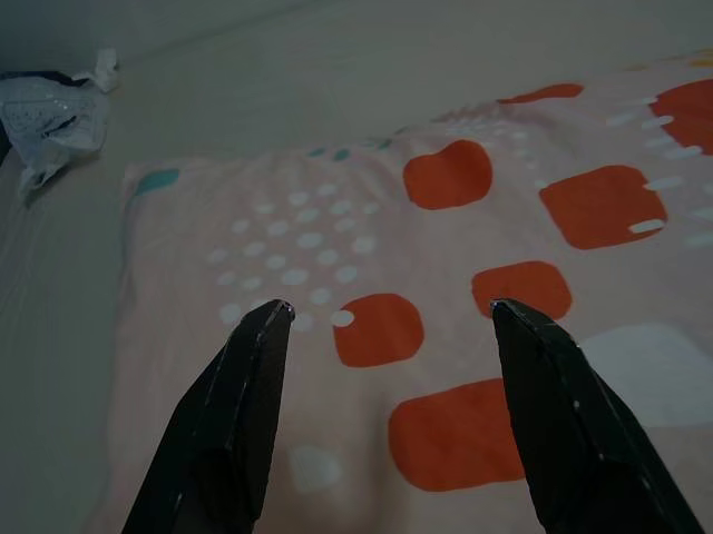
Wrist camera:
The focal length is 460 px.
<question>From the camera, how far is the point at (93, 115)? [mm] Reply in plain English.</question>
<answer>Approximately 745 mm.</answer>
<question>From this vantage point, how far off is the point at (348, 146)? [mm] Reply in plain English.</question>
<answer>375 mm or so.</answer>
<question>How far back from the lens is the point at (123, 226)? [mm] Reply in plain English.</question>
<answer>365 mm or so.</answer>
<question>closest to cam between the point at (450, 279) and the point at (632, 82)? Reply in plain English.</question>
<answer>Pretty sure it's the point at (450, 279).</answer>
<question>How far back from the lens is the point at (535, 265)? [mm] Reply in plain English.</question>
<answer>Approximately 247 mm.</answer>
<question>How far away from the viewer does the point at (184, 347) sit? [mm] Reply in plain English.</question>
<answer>Looks like 276 mm.</answer>
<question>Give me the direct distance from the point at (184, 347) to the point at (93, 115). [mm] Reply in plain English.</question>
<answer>About 646 mm, straight-line.</answer>
